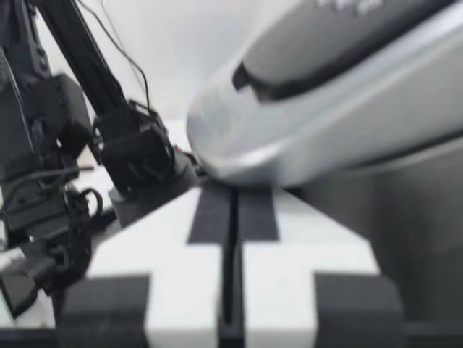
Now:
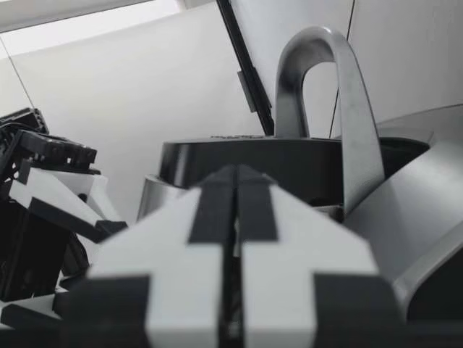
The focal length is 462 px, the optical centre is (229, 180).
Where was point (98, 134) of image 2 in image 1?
out of view
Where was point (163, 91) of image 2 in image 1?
out of view
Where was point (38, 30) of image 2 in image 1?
out of view
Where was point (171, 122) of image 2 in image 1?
out of view
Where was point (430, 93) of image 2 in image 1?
out of view
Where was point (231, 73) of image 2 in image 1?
out of view
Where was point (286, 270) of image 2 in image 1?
moved
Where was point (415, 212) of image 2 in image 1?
out of view
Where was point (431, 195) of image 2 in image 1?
out of view
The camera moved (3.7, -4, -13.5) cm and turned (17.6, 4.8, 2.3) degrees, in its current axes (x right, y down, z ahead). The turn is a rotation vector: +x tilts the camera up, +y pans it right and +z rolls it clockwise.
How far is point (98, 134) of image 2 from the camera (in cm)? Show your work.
Same point in image 1: out of view, so can't triangulate
Estimated depth ≈ 88.3 cm
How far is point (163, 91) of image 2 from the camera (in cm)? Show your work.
Same point in image 1: out of view, so can't triangulate
Estimated depth ≈ 88.4 cm
